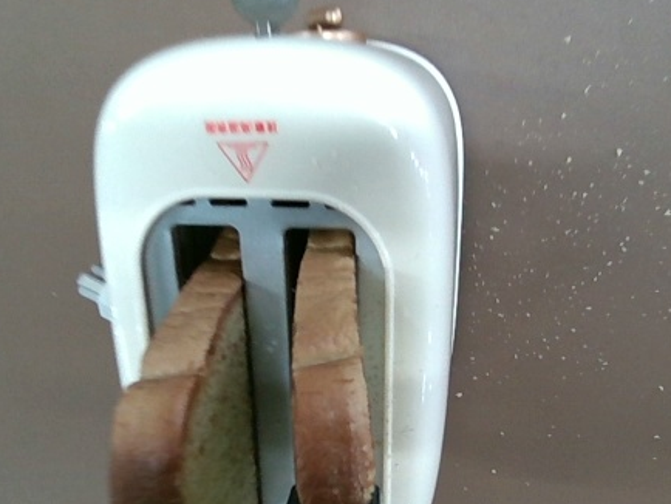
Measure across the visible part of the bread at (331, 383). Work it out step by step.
True size ≈ 1.8 cm
Opposite edges: (293, 386), (366, 382)
Size in pixels = √((366 - 293)² + (386 - 382)²) = 73 px
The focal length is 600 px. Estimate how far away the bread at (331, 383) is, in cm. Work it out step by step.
Distance from the camera = focal length × true size / size in pixels = 600 × 1.8 / 73 = 14.8 cm
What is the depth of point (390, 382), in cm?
21.7
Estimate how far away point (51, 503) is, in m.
0.483
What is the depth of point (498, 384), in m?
0.392
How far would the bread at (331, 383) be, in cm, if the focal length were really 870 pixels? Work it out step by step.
Distance from the camera = focal length × true size / size in pixels = 870 × 1.8 / 73 = 21.5 cm
